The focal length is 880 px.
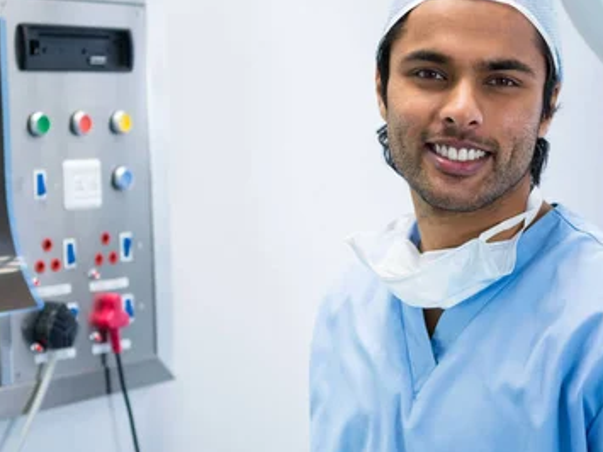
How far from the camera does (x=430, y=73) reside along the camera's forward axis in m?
1.12

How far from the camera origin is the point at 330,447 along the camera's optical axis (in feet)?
4.13

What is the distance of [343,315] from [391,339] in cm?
13

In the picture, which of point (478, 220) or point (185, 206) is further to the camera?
point (185, 206)

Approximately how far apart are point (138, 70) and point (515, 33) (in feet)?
2.35

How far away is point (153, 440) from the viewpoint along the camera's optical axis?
1.64 meters

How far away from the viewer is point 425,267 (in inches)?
44.5

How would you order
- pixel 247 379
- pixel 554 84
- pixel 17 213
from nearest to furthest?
1. pixel 554 84
2. pixel 17 213
3. pixel 247 379

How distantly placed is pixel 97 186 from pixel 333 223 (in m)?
0.55

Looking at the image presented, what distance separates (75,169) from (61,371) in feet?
1.13

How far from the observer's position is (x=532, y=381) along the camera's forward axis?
3.35 feet

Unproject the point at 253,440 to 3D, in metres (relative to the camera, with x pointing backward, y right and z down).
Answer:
(-1.78, -0.10, 0.43)

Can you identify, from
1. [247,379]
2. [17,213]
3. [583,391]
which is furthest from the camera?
[247,379]

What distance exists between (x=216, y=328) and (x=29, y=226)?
0.43 m

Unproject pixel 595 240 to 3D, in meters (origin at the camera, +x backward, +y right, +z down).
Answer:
(-1.10, 0.37, 0.02)

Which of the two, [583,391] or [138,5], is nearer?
[583,391]

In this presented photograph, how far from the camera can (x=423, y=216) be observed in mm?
1230

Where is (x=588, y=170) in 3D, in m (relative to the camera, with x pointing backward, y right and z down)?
(-2.32, 0.76, -0.15)

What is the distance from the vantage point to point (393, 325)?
1.22 m

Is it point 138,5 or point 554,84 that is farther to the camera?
point 138,5

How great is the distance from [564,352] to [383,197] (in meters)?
0.97

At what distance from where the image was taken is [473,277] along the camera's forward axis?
3.64 feet

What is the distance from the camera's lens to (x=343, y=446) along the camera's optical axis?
4.05ft
